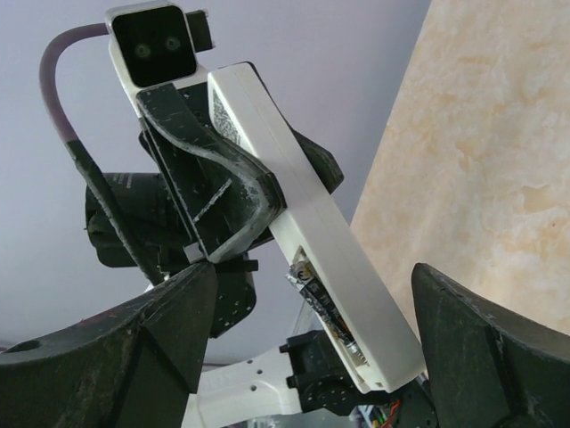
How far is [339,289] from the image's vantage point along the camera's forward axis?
0.426ft

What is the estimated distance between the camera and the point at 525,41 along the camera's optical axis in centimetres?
40.3

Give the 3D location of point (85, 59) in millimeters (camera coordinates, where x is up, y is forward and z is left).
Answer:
(214, 560, 276)

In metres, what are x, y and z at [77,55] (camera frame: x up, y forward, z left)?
(0.218, 0.556, 0.284)

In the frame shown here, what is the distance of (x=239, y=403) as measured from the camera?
0.420 m

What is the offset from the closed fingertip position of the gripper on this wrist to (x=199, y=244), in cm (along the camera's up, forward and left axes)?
(0.5, 6.1, 5.5)

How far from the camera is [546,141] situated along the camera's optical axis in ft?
1.169

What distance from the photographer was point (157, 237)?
0.938 ft

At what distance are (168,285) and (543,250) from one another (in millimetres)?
357

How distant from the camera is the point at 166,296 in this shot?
4.22 inches

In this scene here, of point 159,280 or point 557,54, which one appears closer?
point 159,280

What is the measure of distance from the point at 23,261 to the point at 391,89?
0.672 metres

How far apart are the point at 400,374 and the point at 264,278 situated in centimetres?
65.5

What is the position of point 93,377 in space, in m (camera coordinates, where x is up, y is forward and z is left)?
(-0.029, 0.071, 0.034)

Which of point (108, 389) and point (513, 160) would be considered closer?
point (108, 389)

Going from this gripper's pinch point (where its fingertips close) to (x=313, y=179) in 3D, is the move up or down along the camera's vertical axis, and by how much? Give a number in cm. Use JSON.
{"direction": "up", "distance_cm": 3.5}

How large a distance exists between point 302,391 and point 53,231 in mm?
464

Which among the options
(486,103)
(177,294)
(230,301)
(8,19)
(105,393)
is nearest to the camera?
(105,393)

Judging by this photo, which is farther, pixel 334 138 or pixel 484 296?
pixel 334 138

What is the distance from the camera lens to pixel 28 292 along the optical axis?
65.9 centimetres

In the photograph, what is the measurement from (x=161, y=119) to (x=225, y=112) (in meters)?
0.049

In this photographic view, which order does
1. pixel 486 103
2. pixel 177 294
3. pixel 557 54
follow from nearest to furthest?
pixel 177 294
pixel 557 54
pixel 486 103

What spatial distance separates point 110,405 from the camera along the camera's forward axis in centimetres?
7.7

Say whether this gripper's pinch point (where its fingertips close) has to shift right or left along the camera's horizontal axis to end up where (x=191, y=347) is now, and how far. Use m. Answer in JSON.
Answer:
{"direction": "left", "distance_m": 0.039}

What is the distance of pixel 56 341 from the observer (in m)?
0.078

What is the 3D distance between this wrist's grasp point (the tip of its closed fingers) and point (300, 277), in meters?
0.005

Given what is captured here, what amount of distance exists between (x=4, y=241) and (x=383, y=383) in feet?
2.226
